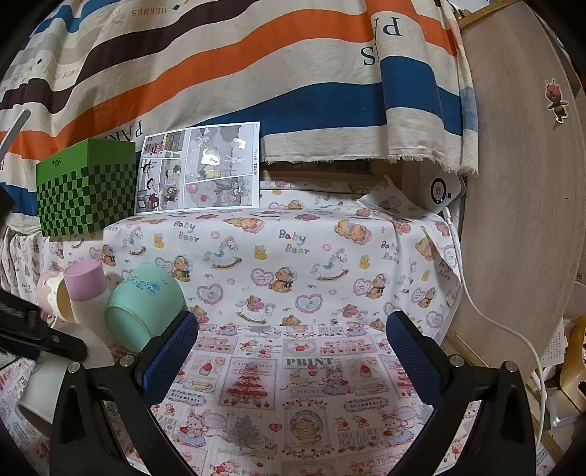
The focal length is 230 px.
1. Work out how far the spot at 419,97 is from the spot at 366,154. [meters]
0.116 metres
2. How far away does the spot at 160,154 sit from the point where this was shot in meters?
0.330 metres
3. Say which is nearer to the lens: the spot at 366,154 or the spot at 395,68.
the spot at 395,68
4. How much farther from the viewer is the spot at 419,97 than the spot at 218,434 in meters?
0.033 metres
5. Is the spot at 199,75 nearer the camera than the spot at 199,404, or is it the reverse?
the spot at 199,404
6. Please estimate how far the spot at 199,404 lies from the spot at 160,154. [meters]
0.388 metres
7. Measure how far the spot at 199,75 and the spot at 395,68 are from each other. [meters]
0.327 metres
